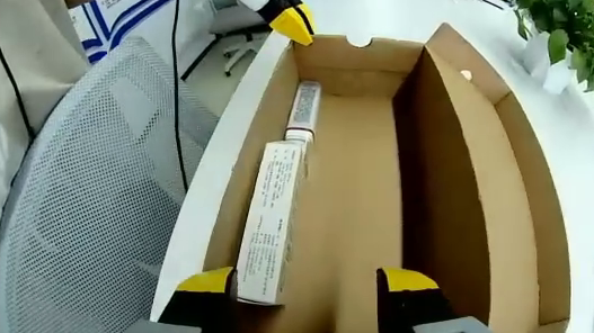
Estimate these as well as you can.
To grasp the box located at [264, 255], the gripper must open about 2.8 centimeters.
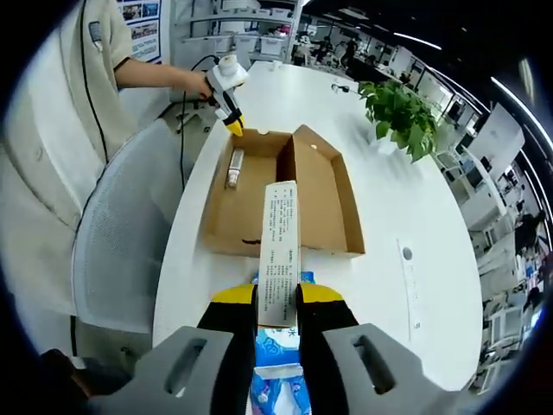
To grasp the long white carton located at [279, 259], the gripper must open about 2.8 centimeters.
